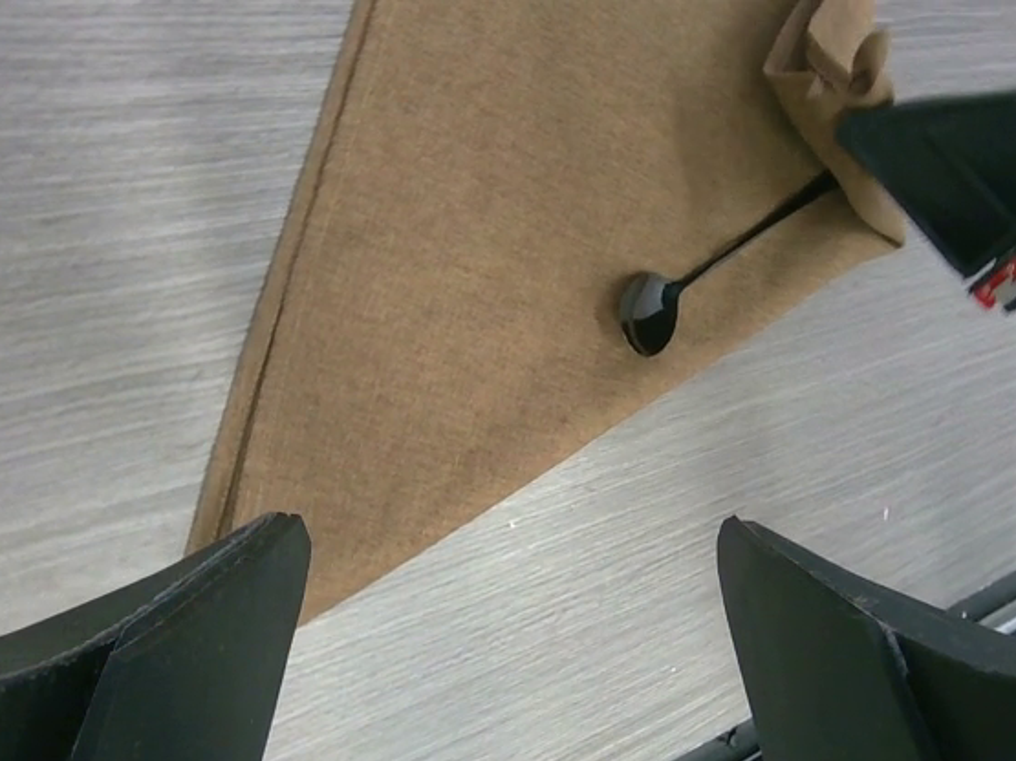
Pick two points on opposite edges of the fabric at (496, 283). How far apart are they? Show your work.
Actual span ≈ 20.3 cm
Opposite edges: (343, 46), (596, 436)
Apparent span = √((596 − 343)² + (436 − 46)²) = 465 px
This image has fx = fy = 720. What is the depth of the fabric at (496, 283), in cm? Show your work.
Distance = focal length × actual span / apparent span = 720 × 20.3 / 465 = 31.4 cm
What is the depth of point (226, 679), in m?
0.108
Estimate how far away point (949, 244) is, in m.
0.258
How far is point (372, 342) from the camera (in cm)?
30.7
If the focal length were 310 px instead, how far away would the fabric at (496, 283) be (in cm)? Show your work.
Distance = focal length × actual span / apparent span = 310 × 20.3 / 465 = 13.5 cm
